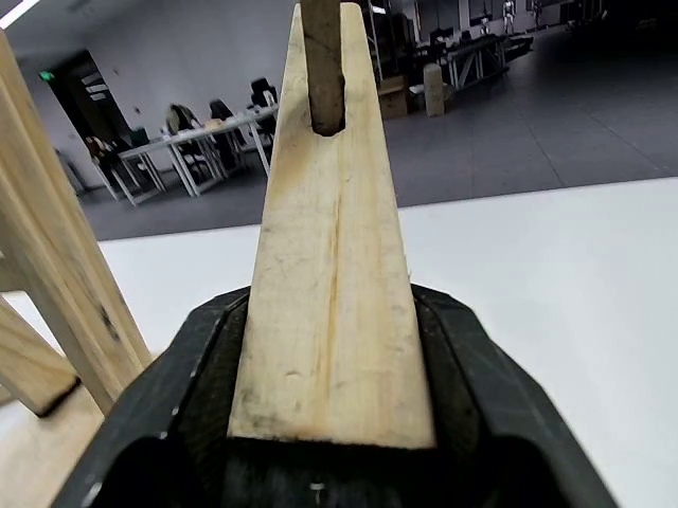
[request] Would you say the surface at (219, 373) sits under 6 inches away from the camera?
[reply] Yep
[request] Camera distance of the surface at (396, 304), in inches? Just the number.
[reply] 3.1
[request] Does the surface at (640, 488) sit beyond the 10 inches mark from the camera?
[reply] Nope
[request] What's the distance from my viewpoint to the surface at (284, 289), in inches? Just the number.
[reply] 3.3
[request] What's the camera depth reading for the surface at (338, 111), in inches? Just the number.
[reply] 4.3
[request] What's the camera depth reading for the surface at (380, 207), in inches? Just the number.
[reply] 3.9
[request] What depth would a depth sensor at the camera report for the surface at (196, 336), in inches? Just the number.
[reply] 2.7
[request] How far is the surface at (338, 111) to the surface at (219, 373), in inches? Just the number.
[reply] 3.6
